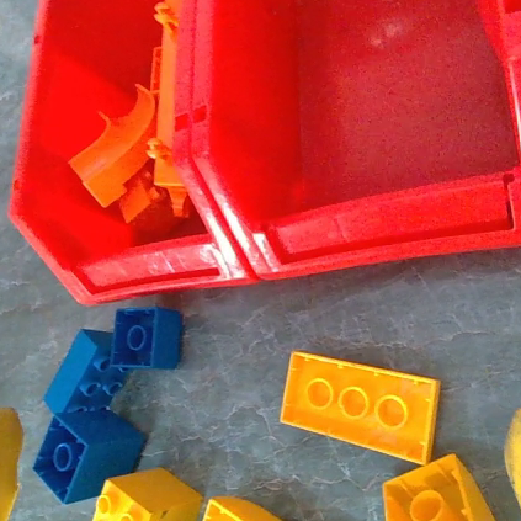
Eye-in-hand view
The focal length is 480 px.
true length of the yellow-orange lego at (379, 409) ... 65 mm
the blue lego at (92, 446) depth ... 234 mm
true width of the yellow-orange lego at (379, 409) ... 32 mm
